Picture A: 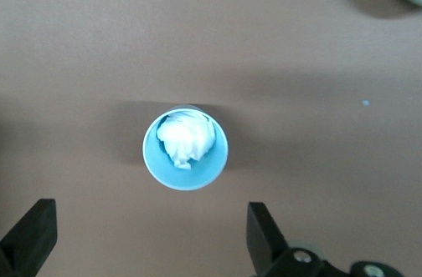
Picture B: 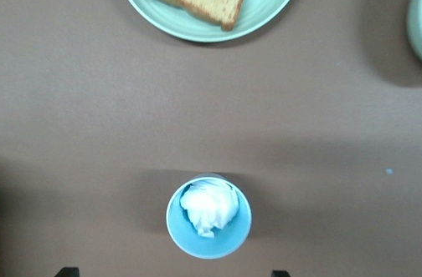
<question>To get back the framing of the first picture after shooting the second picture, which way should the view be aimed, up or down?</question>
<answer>down</answer>
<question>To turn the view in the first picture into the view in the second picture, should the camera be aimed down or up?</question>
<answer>up</answer>
